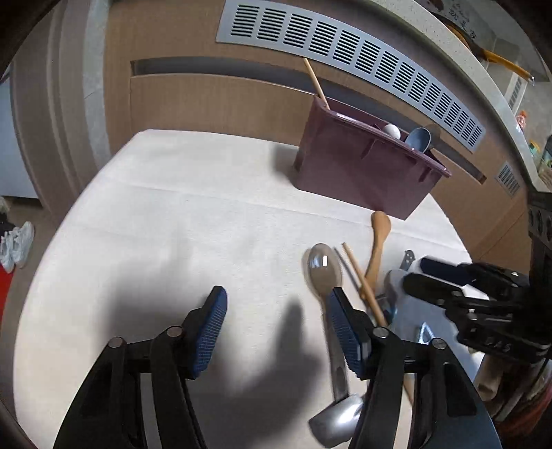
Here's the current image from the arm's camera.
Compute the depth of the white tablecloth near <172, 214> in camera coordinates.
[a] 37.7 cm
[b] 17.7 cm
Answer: b
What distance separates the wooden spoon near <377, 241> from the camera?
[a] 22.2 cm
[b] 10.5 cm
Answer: a
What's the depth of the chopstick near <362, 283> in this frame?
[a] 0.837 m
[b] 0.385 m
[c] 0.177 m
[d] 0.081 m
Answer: c
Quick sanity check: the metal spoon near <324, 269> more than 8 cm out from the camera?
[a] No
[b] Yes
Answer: b
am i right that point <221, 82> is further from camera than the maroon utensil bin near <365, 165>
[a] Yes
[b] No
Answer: a
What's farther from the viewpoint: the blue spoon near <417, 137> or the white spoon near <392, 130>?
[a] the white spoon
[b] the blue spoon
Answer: b
